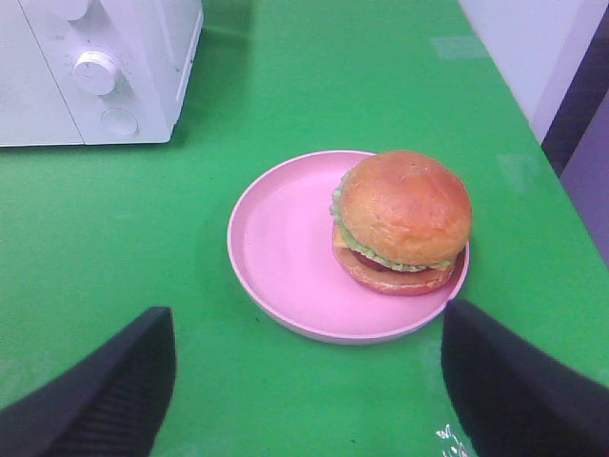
### Looking through the wrist camera, on which side of the gripper would you not find the burger: right or left?
left

### Suppose the camera were aimed squarely at the round button located at (96, 70). Which way, left or right, should it pan to center the burger?
right

